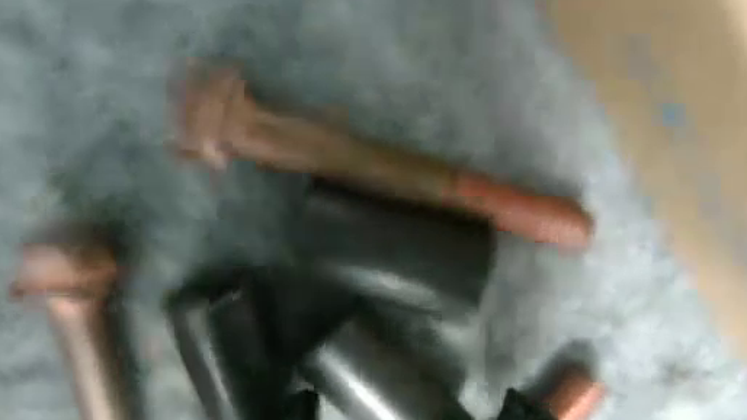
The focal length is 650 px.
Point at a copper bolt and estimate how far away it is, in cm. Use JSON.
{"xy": [224, 125], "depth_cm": 10.2}
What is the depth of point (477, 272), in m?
0.109
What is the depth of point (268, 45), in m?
0.111
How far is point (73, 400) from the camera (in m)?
0.127
